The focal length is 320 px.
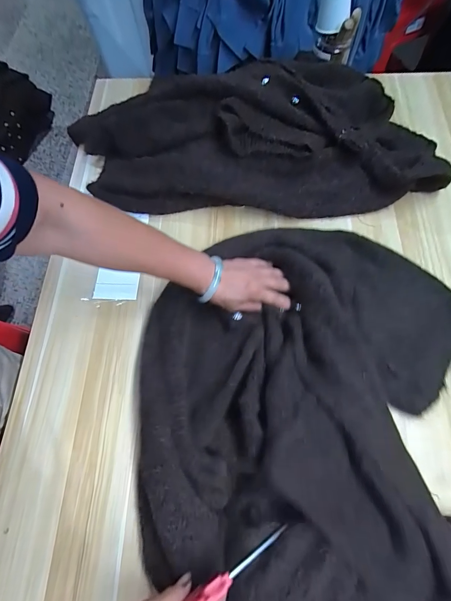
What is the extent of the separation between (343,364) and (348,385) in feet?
0.087

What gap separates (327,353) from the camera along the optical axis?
0.424 meters

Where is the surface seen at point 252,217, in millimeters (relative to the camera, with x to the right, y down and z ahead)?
(47, -148, 585)

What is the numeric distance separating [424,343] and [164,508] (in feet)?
1.391

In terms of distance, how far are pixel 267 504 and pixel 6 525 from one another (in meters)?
0.349

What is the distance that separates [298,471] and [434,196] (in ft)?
1.800

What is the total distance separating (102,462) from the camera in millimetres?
433

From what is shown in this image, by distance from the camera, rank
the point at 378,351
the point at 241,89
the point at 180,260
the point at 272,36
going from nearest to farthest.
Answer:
the point at 180,260 → the point at 378,351 → the point at 241,89 → the point at 272,36

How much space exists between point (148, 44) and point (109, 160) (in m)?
0.569

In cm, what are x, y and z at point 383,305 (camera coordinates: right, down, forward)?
(23.9, 1.0, 49.2)

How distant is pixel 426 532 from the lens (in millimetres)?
345

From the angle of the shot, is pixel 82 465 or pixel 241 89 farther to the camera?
pixel 241 89

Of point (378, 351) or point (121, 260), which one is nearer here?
point (121, 260)

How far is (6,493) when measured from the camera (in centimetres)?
42.3

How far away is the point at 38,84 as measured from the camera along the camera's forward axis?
182.2cm

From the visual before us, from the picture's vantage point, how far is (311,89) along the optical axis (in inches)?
23.56

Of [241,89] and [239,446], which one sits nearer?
[239,446]

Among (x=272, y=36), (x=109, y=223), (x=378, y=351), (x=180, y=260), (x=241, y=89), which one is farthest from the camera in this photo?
(x=272, y=36)

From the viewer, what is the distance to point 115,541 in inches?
15.24

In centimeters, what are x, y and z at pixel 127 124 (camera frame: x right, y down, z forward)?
(-17.9, -31.9, 58.7)

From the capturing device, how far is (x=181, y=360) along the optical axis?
46.6 centimetres

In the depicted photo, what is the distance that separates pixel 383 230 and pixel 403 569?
0.494 m

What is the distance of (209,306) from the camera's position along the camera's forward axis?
0.490 meters
